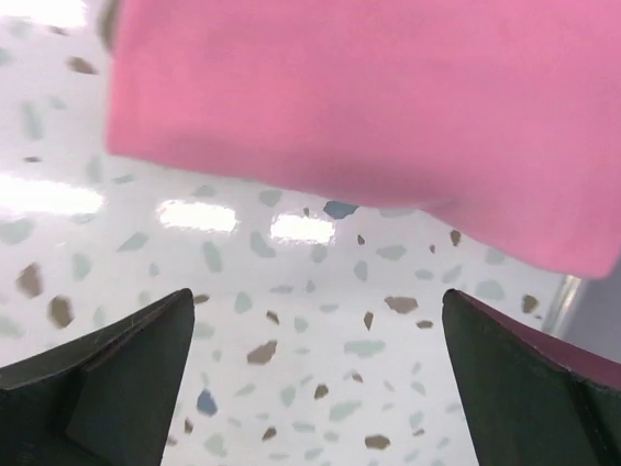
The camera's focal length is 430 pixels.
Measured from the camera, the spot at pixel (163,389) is 12.0cm away.
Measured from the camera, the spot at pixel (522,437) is 8.9cm away.
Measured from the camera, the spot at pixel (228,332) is 25.3cm away.
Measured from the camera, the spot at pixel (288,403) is 27.9cm away.
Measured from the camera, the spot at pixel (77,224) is 22.0cm away.
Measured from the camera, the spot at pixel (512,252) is 24.3cm away.
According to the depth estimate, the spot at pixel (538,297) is 26.1cm from the camera.
